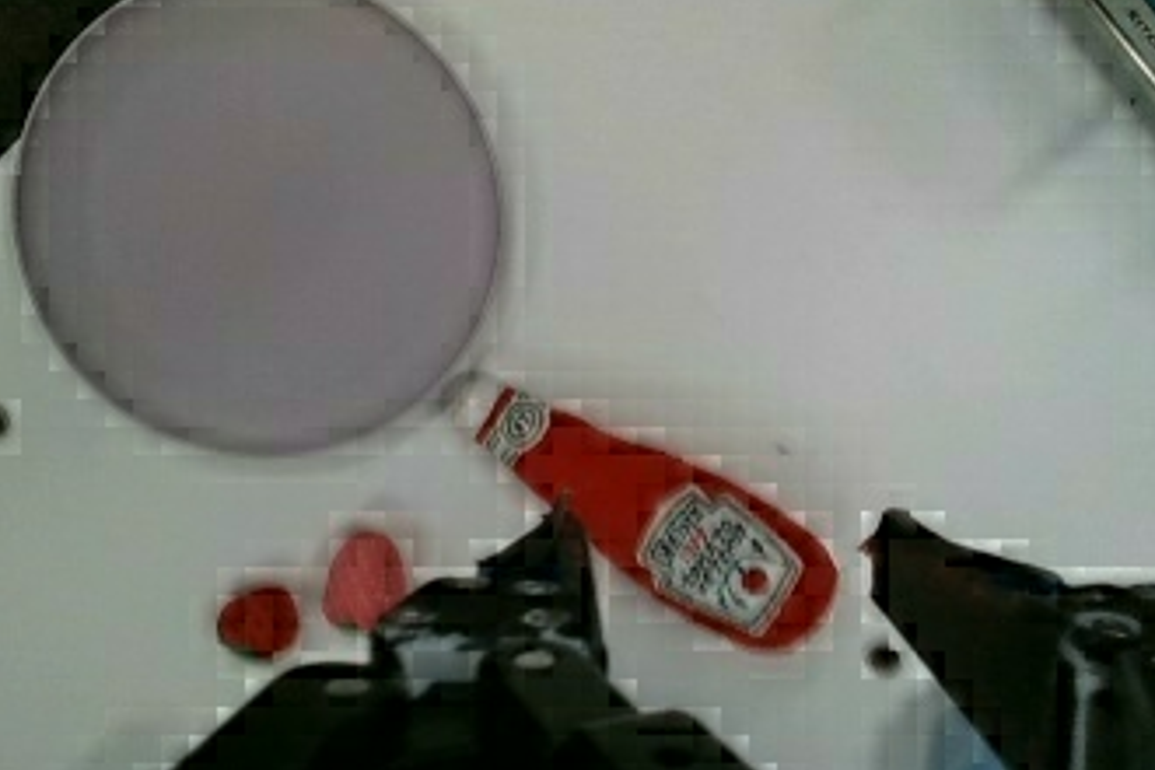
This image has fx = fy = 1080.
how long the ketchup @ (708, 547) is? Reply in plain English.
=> 20.6 centimeters end to end.
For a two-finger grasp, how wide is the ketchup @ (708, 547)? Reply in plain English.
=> Just about 5.5 centimeters.
